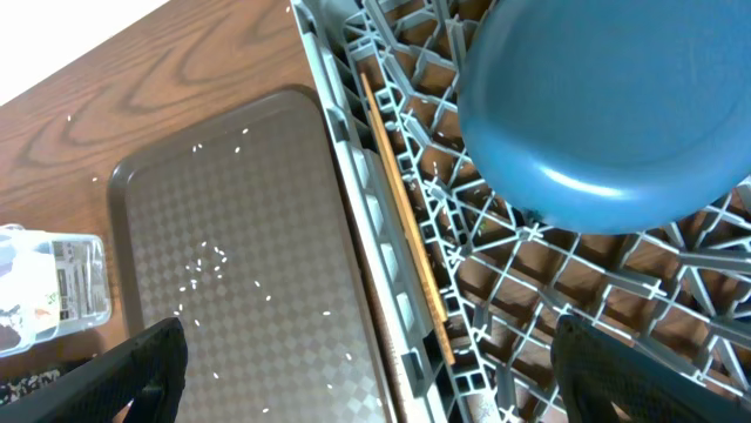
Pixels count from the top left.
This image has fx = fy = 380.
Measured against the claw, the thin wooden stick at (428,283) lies right.
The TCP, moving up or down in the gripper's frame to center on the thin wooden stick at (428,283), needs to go 12.2 cm down.
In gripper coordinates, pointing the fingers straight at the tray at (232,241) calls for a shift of 15.6 cm left and 13.6 cm down.
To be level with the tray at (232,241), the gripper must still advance 29.6 cm.
